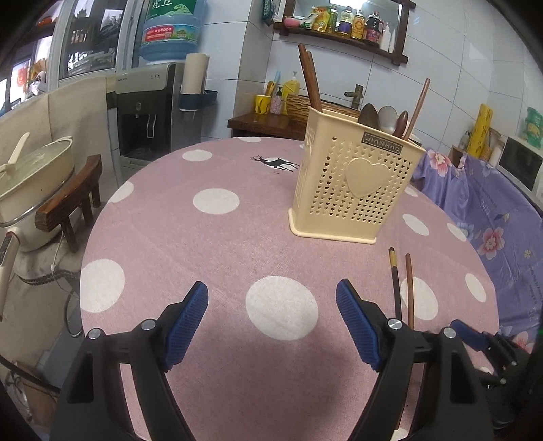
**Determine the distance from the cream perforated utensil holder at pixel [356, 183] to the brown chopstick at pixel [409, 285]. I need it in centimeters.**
15.0 centimeters

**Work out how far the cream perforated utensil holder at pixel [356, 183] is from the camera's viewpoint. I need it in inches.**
8.5 inches

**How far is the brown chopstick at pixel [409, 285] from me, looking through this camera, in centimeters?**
22.0 centimeters

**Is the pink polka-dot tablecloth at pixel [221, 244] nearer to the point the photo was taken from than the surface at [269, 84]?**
yes

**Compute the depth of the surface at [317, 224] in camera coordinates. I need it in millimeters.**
258 millimeters

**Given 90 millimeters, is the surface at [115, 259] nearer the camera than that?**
no

